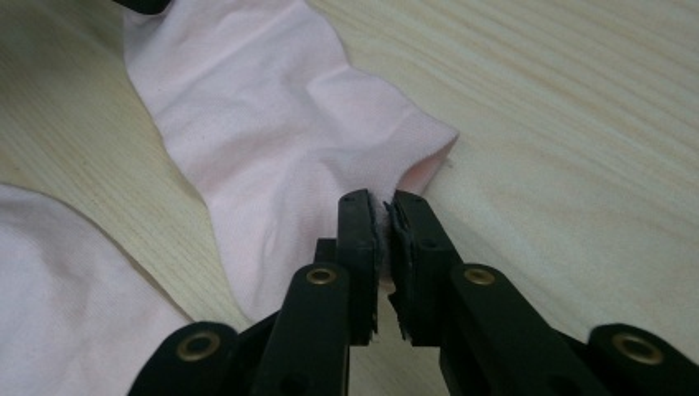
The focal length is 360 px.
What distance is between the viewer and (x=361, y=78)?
0.421 ft

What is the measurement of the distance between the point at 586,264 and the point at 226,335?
0.116 meters

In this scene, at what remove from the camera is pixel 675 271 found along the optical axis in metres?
0.116

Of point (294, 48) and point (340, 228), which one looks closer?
point (340, 228)

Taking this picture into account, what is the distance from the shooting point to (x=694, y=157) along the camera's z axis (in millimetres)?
126

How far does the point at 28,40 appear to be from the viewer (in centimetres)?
16.7

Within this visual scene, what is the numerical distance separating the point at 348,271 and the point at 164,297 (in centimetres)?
8.4

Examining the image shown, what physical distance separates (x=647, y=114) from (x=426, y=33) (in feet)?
0.291

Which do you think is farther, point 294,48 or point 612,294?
point 294,48

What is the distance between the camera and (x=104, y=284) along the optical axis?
12.6cm

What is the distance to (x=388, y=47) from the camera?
150 mm

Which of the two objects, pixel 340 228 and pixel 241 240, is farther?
pixel 241 240

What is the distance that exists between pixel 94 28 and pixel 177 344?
176 millimetres

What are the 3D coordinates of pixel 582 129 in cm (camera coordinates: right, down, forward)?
(8.7, -2.5, 13.2)

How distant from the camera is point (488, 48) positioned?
5.73 inches

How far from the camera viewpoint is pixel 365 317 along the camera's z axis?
74mm

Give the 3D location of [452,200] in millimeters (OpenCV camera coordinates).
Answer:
(37, 1, 128)

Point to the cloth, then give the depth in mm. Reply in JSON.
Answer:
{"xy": [264, 124], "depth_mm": 116}
